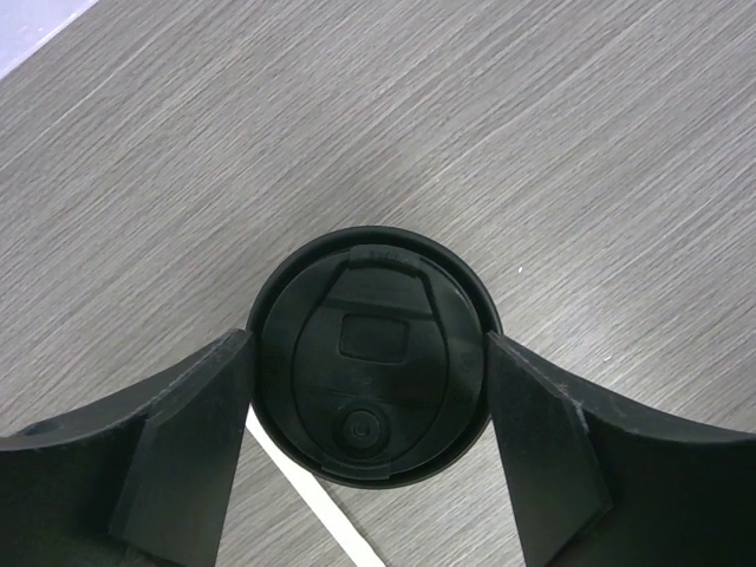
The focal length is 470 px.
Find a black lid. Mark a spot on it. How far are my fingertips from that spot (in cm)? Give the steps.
Where the fingertips would meet: pixel (368, 343), depth ≈ 14.9 cm
Black lid: pixel (369, 325), depth ≈ 14.4 cm
Forward = object depth - fingertip depth = 14.4 - 14.9 = -0.5 cm
Right of the fingertips ≈ 0.0 cm
Down from the fingertips ≈ -0.6 cm
Straight-line distance = √(forward² + right² + down²) = √((-0.5)² + 0.0² + (-0.6)²) = 0.8 cm
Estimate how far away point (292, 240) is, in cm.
25.3
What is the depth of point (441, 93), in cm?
25.1
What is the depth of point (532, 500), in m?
0.106
